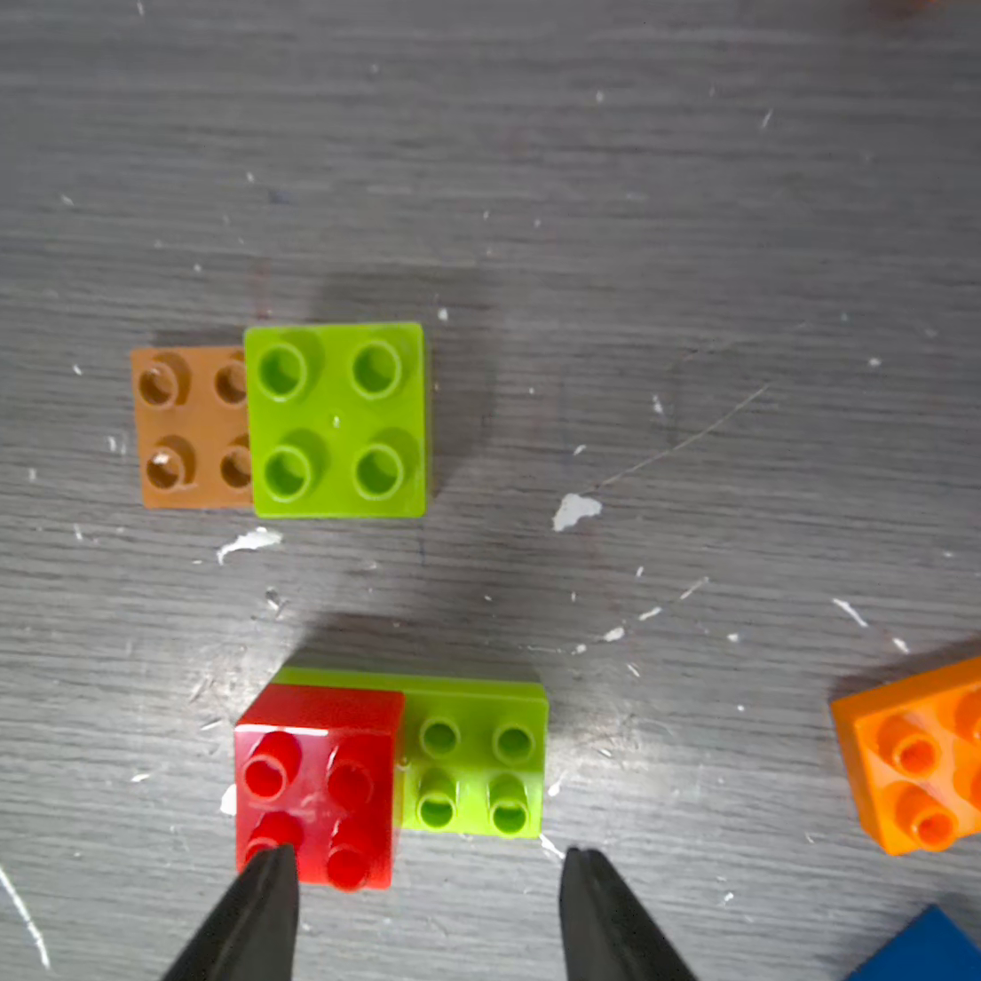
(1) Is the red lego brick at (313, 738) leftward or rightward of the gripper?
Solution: left
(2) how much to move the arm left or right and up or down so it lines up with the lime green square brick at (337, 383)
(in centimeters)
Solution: left: 2.0 centimetres / up: 6.4 centimetres
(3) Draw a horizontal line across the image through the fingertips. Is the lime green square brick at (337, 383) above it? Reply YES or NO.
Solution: YES
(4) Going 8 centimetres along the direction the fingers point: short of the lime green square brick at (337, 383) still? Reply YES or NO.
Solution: NO
